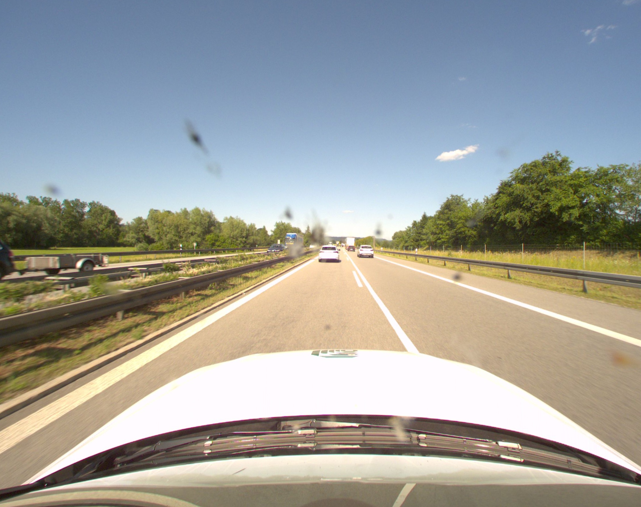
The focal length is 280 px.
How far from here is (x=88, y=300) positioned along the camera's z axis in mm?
4687

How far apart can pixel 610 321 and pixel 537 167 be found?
169 feet

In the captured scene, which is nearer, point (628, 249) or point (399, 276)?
point (399, 276)

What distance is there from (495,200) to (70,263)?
67.4 m

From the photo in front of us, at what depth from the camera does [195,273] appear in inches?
318

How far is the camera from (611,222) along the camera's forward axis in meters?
35.4

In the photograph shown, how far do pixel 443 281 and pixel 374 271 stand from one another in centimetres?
445

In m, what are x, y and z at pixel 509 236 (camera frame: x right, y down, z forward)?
(36.93, -3.19, 53.87)

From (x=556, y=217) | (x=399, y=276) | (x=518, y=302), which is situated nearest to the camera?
(x=518, y=302)

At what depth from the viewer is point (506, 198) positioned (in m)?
49.8

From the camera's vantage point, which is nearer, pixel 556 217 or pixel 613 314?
pixel 613 314

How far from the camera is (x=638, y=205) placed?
101ft

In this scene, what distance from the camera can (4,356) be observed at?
365cm

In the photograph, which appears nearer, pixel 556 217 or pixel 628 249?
pixel 628 249

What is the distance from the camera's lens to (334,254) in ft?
70.8

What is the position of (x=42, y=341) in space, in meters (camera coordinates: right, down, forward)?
(-3.88, 1.20, 4.16)

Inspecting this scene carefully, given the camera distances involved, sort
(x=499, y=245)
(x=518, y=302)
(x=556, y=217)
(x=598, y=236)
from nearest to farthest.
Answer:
(x=518, y=302)
(x=598, y=236)
(x=556, y=217)
(x=499, y=245)

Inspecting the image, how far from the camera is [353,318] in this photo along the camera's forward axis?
5.81m

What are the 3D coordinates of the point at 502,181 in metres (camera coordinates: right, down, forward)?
(36.52, -14.27, 54.85)

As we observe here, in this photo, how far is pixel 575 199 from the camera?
35950 mm

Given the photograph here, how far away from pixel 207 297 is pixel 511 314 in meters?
7.25

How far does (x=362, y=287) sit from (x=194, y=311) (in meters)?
5.36

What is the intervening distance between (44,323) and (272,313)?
11.9 feet
